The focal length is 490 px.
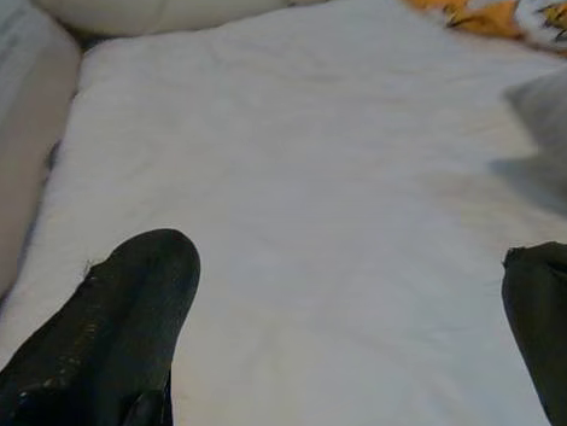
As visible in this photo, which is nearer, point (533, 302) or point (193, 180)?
point (533, 302)

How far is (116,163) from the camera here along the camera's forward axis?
2.078ft

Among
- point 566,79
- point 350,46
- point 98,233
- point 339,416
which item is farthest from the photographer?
point 350,46

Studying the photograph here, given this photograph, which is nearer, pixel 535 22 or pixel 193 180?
pixel 193 180

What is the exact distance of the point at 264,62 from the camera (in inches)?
33.71

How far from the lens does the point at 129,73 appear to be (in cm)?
88.5

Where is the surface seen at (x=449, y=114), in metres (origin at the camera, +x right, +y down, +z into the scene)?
(0.214, -0.128, 0.636)

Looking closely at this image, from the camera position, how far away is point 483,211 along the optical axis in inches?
18.31

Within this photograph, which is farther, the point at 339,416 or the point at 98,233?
the point at 98,233

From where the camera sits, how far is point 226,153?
2.025 feet

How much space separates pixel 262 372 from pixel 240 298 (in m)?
0.08

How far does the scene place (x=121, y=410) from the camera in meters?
0.07

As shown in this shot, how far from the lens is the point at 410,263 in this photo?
422 millimetres

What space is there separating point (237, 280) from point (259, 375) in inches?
4.01

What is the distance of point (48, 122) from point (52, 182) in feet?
0.43

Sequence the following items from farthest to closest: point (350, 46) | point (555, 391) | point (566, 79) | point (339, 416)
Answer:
1. point (350, 46)
2. point (566, 79)
3. point (339, 416)
4. point (555, 391)

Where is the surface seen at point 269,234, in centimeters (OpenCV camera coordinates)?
(-1.3, 2.2, 47.8)

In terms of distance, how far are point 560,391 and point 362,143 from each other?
1.754 ft

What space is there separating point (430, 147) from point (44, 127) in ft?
1.65

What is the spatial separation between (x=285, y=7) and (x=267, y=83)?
0.39 m

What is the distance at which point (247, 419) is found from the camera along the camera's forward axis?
32.5cm

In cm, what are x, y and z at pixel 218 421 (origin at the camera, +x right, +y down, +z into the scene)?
(-4.2, 13.7, 32.6)

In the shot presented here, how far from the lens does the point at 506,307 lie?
101mm
